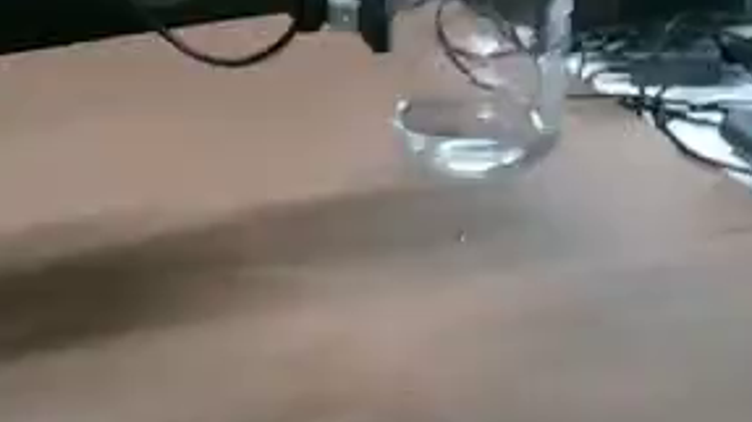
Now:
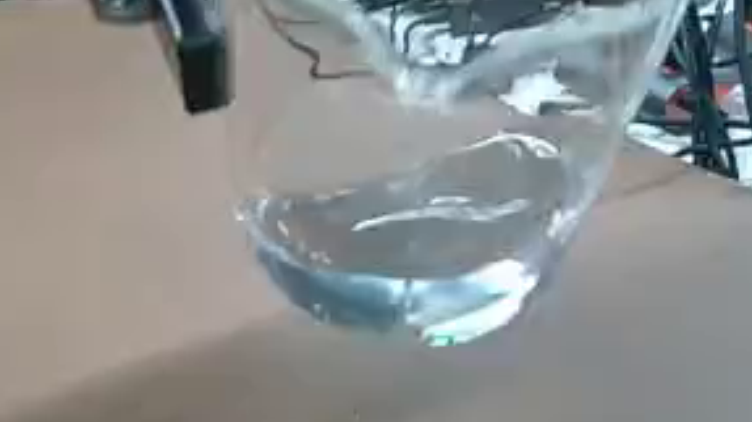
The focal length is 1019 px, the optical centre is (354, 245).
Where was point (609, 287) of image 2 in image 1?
[681, 300]
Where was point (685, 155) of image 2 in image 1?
out of view
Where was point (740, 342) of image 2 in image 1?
out of view
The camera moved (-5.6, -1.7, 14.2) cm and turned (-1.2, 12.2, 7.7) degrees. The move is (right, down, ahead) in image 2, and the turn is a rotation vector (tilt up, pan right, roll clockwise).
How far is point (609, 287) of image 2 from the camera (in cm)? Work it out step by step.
Match in image 1: (681, 300)
Lens distortion: small
With the camera's turn undone = (681, 300) rotated by (1.2, -12.2, -7.7) degrees = (457, 249)
Parallax in x = 457 - 609 = -152 px
Pixels from centre = 457 - 354 = 103 px
Depth = (focal length × move right - pixels from centre × move ahead) / parallax = (1019 × (-5.6) - 103 × 14.2) / (-152) = (-5706.4 - 1462.6) / (-152) = -7169 / (-152) = 47.2 cm
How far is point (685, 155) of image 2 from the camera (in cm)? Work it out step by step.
Match in image 1: out of view, so can't triangulate
Depth by eye ≈ 59.4 cm
